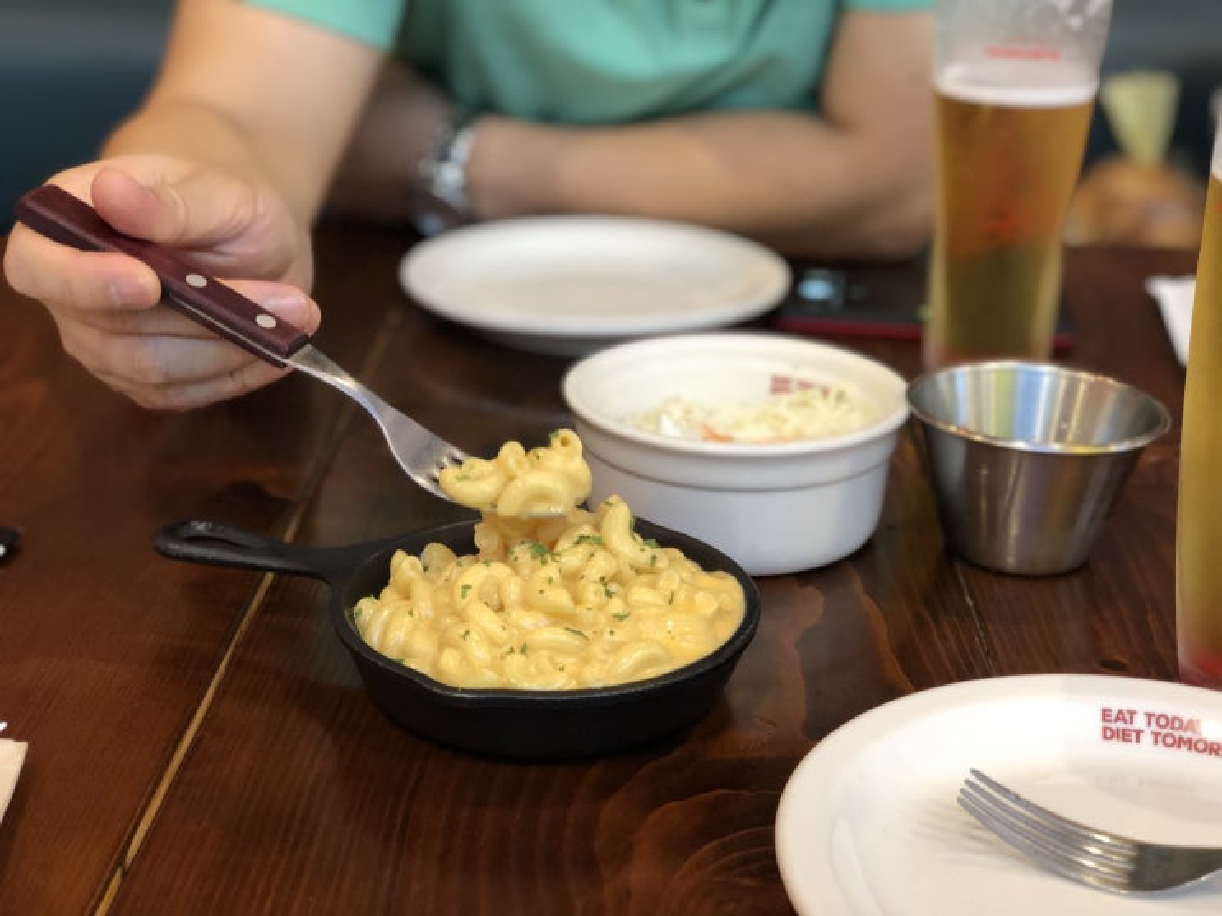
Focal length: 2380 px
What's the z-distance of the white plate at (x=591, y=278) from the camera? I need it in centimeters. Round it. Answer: about 105 cm
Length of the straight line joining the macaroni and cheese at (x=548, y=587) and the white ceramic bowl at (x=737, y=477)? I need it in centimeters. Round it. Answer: about 10 cm
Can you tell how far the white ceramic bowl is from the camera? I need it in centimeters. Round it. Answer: about 76 cm
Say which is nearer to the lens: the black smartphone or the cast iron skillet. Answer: the cast iron skillet
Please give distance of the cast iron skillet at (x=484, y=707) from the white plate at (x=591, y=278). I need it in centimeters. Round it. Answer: about 43 cm
